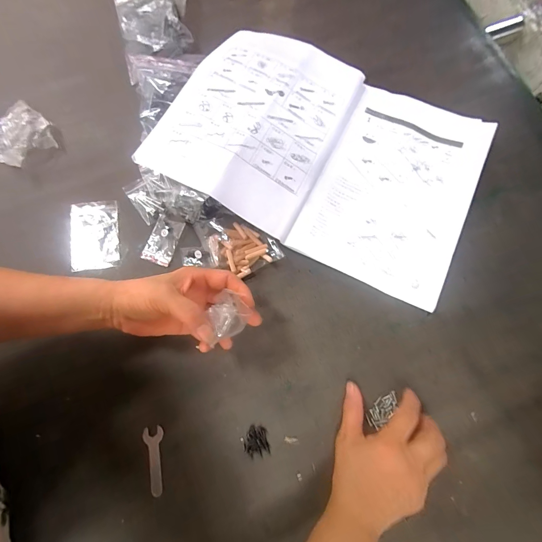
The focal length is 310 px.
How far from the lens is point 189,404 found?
13.96 inches

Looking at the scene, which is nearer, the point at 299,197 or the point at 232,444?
the point at 232,444

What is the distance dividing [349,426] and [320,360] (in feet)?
0.249

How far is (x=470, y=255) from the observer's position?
1.334 feet

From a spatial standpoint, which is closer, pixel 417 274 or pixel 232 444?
pixel 232 444

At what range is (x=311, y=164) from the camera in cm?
41.0

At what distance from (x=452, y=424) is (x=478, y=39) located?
1.892ft

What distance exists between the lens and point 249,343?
37.5 cm

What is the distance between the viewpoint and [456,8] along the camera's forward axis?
52.2 cm

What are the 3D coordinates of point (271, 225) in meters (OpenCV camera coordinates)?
(0.000, -0.056, 0.383)

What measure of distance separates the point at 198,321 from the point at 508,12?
767mm

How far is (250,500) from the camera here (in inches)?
12.99

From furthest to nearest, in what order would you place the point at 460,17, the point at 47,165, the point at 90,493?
1. the point at 460,17
2. the point at 47,165
3. the point at 90,493

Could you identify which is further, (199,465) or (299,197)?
(299,197)

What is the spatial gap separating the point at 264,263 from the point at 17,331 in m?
0.257

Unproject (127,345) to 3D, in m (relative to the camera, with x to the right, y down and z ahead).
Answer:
(-0.170, 0.088, 0.368)

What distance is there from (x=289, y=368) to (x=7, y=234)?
40.3 centimetres

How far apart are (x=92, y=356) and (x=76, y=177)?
23.7cm

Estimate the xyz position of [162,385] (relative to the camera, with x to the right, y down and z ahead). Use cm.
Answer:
(-12.6, 13.2, 36.1)

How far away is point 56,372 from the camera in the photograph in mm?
360

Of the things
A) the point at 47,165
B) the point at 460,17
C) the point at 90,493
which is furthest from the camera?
the point at 460,17

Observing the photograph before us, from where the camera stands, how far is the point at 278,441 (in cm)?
34.8

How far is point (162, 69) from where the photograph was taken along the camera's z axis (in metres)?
0.413
